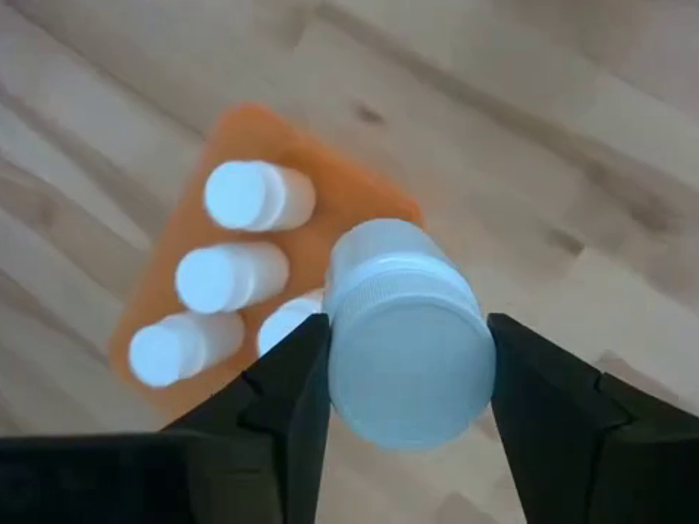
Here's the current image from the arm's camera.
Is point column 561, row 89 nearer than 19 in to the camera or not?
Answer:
yes
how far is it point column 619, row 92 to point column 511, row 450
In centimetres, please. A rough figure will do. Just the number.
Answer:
25
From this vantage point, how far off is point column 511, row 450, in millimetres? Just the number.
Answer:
88
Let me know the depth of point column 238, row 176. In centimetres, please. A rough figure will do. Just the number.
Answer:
25
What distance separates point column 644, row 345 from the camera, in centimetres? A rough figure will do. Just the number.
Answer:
26
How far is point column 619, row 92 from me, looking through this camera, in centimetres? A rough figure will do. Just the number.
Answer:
26
